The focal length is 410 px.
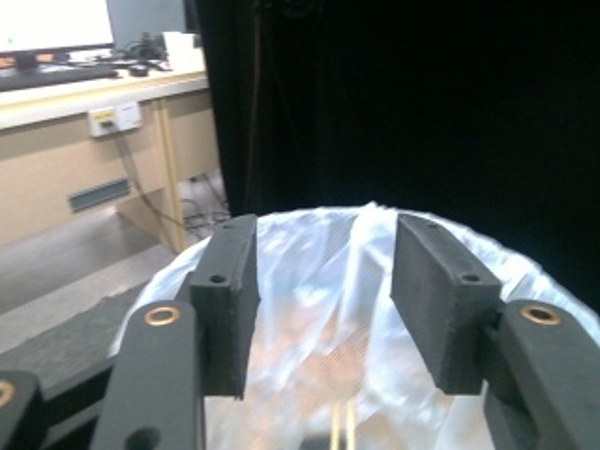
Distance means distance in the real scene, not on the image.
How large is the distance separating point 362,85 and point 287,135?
32.2 cm

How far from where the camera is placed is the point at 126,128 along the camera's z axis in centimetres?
136.5

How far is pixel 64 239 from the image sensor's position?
6.089 feet

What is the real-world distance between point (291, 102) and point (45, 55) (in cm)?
93.3

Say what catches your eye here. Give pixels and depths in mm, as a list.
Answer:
- desk (29, 169): 1200 mm

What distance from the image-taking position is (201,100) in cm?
155.0

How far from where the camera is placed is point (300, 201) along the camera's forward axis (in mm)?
1567

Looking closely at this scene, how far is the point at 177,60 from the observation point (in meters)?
1.627

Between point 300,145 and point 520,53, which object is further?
point 300,145

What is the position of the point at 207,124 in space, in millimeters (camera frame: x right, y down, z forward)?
(-371, -400, 1609)

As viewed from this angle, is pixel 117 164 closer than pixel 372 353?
No

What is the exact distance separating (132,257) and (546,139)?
1556 millimetres

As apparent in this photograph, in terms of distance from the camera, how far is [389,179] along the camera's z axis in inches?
49.70

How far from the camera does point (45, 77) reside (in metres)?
1.330

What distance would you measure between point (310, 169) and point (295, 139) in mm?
128

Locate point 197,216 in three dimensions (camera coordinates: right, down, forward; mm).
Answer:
(-507, -42, 1998)

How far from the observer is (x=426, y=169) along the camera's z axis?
1160 millimetres

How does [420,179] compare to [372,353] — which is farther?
[420,179]
